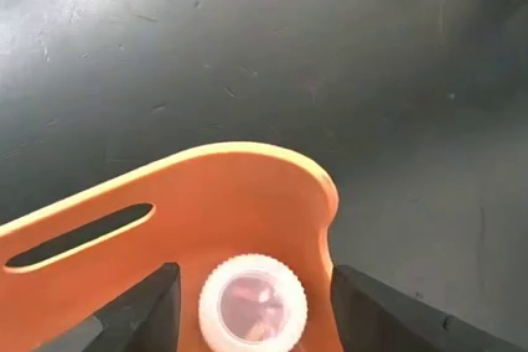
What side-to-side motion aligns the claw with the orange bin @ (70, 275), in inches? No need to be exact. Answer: left by 3
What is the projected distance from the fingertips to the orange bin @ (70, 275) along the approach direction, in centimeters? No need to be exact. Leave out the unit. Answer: 4
